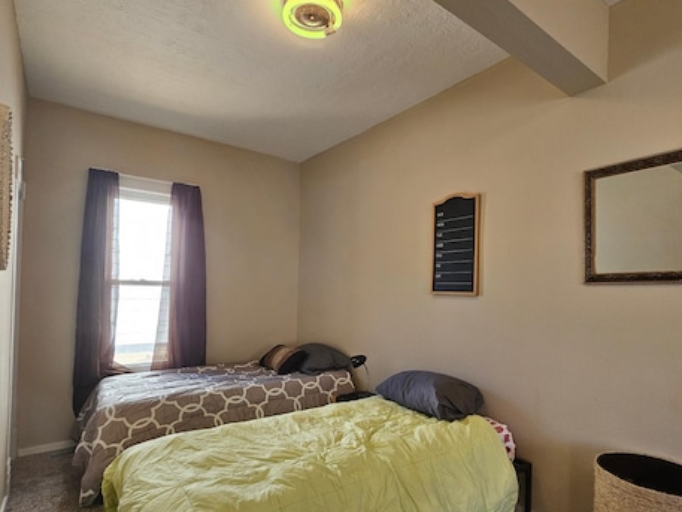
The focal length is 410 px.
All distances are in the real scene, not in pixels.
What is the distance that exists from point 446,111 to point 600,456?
7.55 feet

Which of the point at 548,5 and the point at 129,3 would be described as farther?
the point at 129,3

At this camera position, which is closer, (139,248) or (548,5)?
(548,5)

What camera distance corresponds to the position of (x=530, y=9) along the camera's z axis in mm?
1614

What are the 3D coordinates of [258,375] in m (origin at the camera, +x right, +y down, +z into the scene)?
(-0.69, 1.03, 3.46)

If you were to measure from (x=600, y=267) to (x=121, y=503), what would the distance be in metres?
2.35

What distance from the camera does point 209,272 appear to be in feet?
13.3

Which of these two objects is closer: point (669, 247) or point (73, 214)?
point (669, 247)

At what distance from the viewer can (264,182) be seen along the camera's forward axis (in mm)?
4437

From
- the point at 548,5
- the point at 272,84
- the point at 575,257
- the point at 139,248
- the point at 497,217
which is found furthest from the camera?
the point at 139,248

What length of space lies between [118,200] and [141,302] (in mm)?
894

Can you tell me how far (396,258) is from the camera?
10.6ft

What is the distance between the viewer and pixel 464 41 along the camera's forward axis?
7.79ft

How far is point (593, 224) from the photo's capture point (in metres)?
2.01

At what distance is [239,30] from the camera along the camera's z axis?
2384 mm

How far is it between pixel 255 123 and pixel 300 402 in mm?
2385

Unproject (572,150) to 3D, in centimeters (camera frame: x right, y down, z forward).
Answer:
(125, -56, 214)

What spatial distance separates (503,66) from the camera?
254cm

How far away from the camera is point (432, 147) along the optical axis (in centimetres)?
300

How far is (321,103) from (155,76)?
3.77ft

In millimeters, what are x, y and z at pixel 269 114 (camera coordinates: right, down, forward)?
(-575, -1149, 3464)

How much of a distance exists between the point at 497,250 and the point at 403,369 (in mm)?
1170

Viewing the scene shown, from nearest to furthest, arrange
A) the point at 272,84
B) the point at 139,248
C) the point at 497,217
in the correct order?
1. the point at 497,217
2. the point at 272,84
3. the point at 139,248
